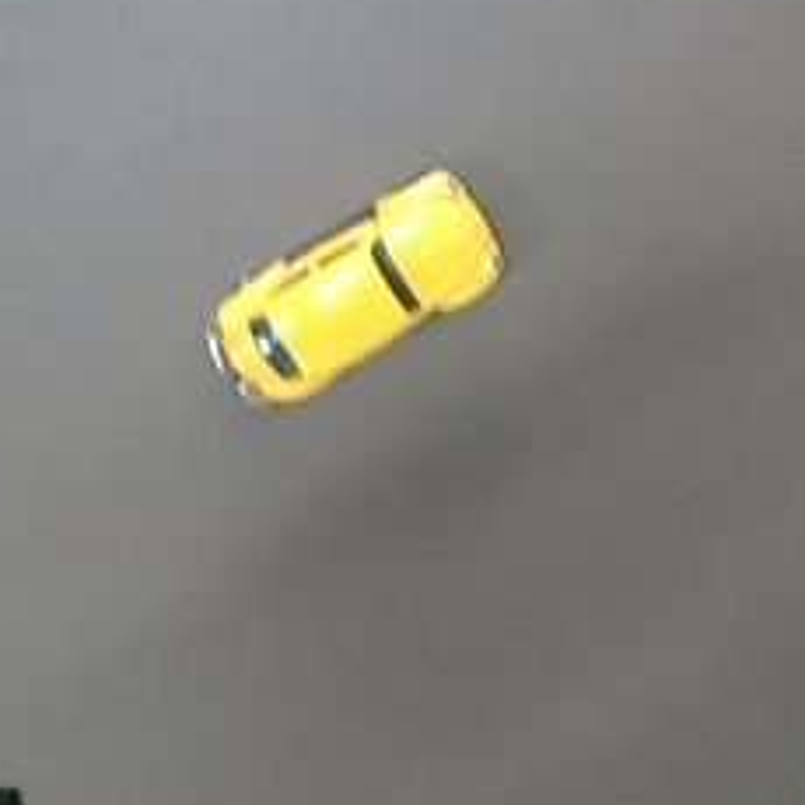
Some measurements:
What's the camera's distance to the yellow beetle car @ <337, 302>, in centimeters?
48
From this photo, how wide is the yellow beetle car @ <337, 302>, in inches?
2
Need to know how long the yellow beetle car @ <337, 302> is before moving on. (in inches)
4
